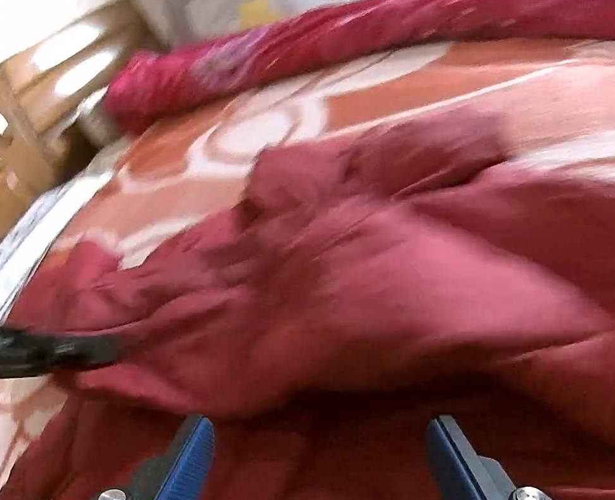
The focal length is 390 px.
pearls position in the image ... not in the image
deeper object, the spot at pixel 95,294 vs the spot at pixel 567,355 ... the spot at pixel 95,294
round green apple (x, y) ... no round green apple in view
3D dist the spot at pixel 71,239 to the spot at pixel 30,96 ... 0.80 m
